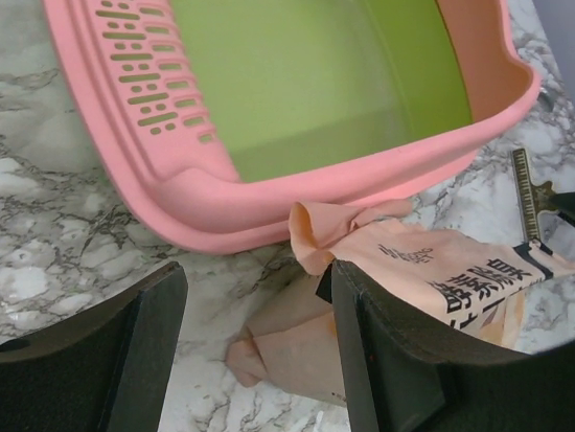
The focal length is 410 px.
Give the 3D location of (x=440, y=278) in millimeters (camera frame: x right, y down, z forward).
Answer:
(79, 33, 214)

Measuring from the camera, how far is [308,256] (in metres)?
0.198

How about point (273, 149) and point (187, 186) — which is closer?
point (187, 186)

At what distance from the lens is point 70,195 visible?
0.949 feet

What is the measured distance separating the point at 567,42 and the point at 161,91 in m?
0.743

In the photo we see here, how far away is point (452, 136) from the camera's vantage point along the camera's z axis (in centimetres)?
28.1

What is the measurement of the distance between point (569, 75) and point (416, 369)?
2.720ft

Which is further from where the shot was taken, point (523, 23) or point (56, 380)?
point (523, 23)

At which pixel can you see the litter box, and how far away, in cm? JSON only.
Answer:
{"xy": [305, 88], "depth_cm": 41.0}

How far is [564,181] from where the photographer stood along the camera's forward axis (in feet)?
2.059

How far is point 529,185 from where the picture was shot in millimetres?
567

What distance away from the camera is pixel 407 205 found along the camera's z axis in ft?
1.081

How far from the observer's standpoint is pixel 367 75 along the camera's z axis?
1.498 feet

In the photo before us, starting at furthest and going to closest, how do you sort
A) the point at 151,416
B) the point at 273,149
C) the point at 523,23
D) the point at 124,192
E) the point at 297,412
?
the point at 523,23, the point at 273,149, the point at 297,412, the point at 124,192, the point at 151,416

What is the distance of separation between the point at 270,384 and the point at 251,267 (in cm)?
9.7

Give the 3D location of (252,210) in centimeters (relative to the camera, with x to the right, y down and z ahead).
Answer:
(-2.1, -0.3, 24.4)

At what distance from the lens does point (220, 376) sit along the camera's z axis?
0.316 metres

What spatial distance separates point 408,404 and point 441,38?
431mm

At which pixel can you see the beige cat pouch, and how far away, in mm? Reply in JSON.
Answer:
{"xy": [441, 281], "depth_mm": 211}
